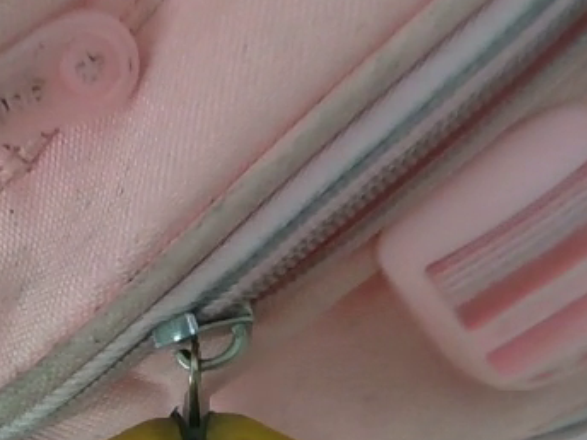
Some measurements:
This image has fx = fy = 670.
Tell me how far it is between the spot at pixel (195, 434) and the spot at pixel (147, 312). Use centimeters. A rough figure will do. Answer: about 2 centimeters
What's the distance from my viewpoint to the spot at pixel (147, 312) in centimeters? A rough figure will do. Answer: about 9 centimeters
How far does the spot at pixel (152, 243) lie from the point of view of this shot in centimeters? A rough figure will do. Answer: about 9 centimeters
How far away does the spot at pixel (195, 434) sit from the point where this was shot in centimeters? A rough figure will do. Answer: about 8 centimeters
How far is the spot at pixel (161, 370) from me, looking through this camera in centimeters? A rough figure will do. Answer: about 10 centimeters
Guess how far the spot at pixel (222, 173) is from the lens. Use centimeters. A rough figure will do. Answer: about 9 centimeters
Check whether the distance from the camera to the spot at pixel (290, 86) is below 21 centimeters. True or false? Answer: true
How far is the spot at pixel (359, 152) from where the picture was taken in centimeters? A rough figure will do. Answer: about 9 centimeters
